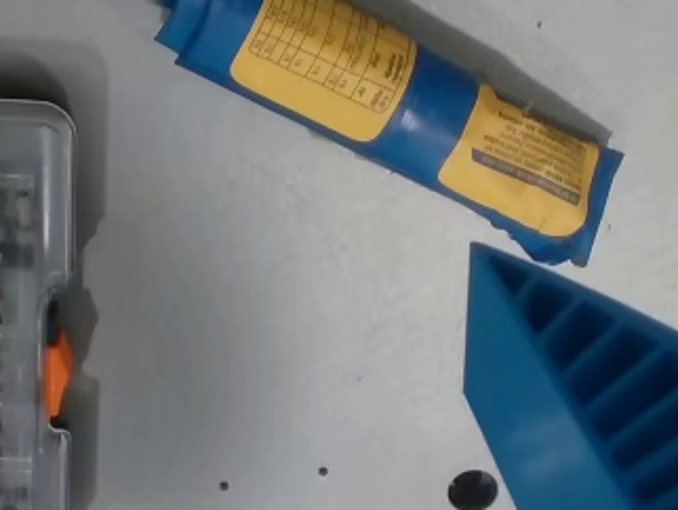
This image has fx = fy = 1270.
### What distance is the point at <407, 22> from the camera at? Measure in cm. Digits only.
39.2

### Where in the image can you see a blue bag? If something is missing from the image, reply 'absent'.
<386, 93>

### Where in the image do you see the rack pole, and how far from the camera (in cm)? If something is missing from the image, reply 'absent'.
absent

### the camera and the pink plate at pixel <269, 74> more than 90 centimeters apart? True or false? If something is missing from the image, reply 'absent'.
absent

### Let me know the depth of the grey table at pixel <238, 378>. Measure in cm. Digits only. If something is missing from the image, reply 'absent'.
43.4

